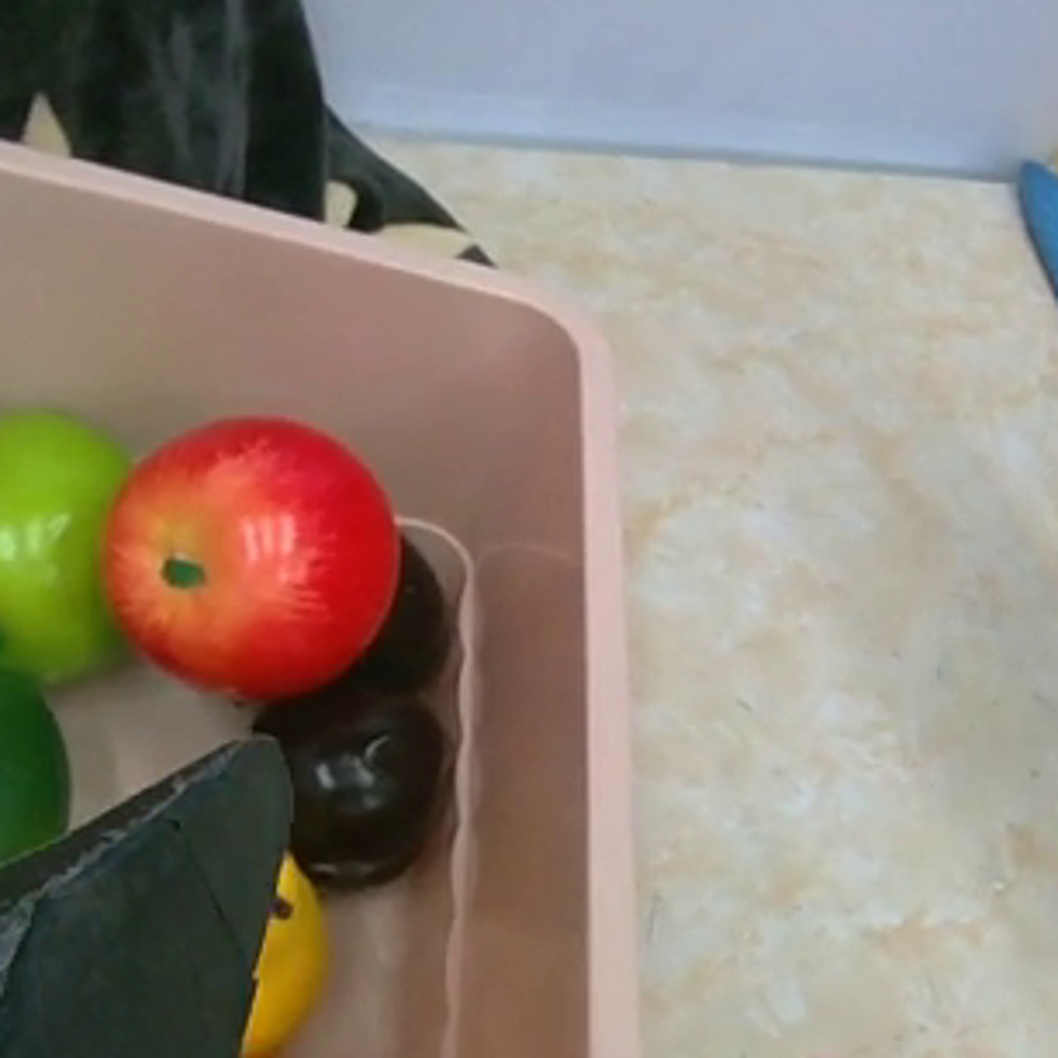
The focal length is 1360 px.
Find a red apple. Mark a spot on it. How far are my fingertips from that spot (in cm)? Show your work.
Where the fingertips would meet: pixel (679, 778), depth ≈ 14.9 cm
Red apple: pixel (250, 551), depth ≈ 34.9 cm
Forward = object depth - fingertip depth = 34.9 - 14.9 = 20.0 cm
Right of the fingertips ≈ -11.0 cm
Down from the fingertips ≈ -3.3 cm
Distance = √(forward² + right² + down²) = √(20.0² + (-11.0)² + (-3.3)²) = 23.1 cm
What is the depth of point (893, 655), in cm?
57.8
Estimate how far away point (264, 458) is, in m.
0.360
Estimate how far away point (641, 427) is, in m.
0.605
